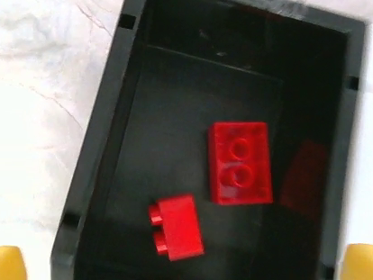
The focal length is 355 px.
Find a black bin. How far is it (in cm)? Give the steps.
Pixel: (99, 175)
Opposite edges: (86, 133), (343, 207)
Apparent size = sqrt((343 - 86)^2 + (207 - 133)^2) = 267 px
Real size ≈ 11.6 cm
Distance = focal length * real size / apparent size = 355 * 11.6 / 267 = 15.4 cm
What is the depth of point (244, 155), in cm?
21.0
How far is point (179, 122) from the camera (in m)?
0.230
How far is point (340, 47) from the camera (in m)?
0.173
